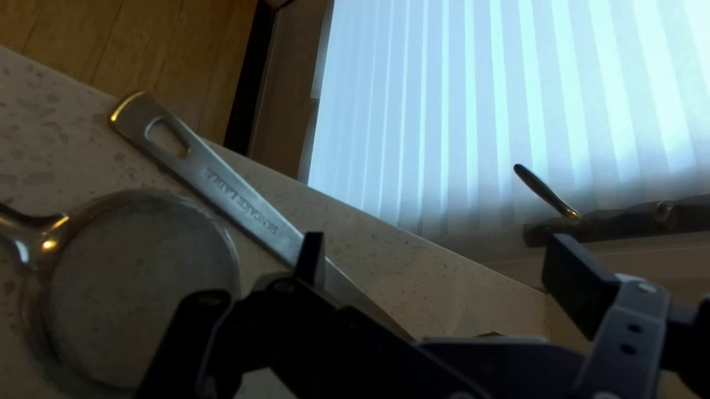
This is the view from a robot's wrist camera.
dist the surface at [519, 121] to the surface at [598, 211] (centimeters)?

18.9 cm.

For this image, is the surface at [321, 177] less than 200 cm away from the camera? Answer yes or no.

Yes.

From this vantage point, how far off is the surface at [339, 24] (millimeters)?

1110 mm.

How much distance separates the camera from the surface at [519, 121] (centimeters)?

64.0 cm.

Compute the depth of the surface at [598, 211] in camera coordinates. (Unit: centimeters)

52.4 cm.

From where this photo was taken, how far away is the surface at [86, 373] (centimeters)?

13.3 cm.

